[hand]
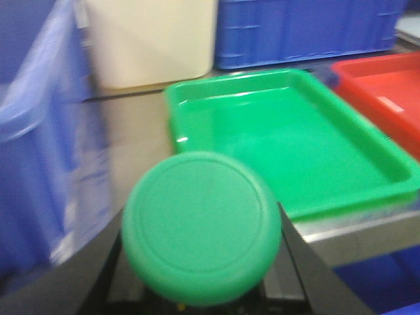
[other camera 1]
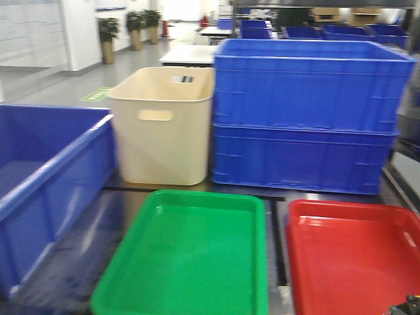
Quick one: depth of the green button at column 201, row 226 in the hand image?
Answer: Approx. 75 millimeters.
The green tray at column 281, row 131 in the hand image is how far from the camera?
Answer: Approx. 492 millimeters.
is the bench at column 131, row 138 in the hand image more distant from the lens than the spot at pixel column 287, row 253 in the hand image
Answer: Yes.
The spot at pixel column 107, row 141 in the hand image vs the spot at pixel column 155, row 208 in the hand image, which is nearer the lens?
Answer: The spot at pixel column 155, row 208 in the hand image.
